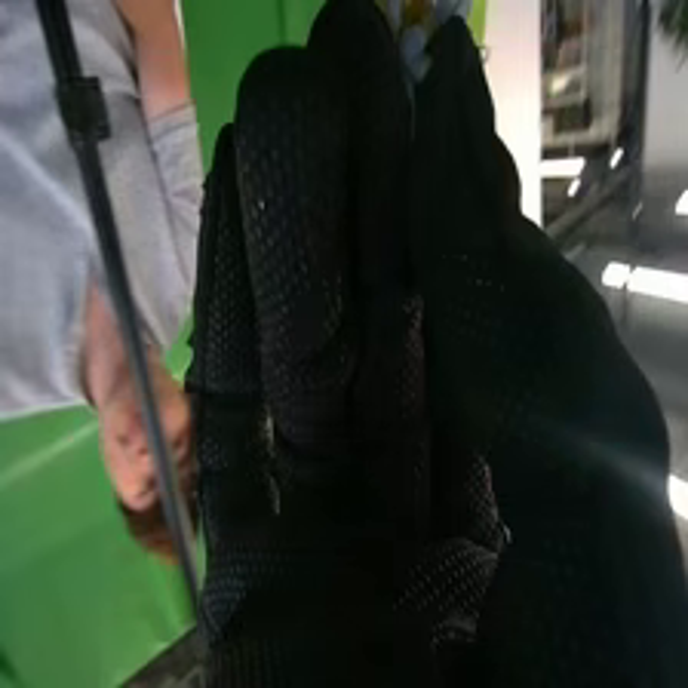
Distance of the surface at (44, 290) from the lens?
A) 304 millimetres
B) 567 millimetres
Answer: B
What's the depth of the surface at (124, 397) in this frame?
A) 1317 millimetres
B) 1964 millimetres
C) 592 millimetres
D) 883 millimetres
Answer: C
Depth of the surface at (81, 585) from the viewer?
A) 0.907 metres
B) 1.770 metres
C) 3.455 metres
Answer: A
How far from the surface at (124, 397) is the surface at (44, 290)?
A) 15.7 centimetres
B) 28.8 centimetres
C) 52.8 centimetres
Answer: A
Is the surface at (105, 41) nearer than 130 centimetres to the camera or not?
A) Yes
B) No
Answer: A
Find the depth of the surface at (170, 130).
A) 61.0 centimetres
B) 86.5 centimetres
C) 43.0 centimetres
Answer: A
